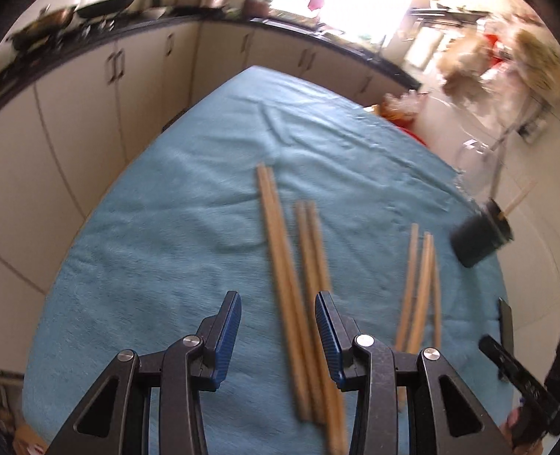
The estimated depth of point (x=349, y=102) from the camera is 19.1 inches.
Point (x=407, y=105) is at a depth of 38.8 inches.
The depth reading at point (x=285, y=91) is 15.7 inches.
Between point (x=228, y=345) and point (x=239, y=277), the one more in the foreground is point (x=228, y=345).
